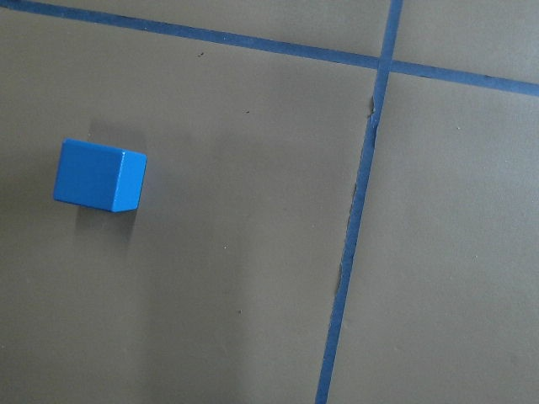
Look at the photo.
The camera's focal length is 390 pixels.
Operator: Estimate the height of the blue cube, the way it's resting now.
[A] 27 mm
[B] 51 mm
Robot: [B] 51 mm
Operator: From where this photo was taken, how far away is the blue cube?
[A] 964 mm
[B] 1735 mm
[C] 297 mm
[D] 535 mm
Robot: [C] 297 mm
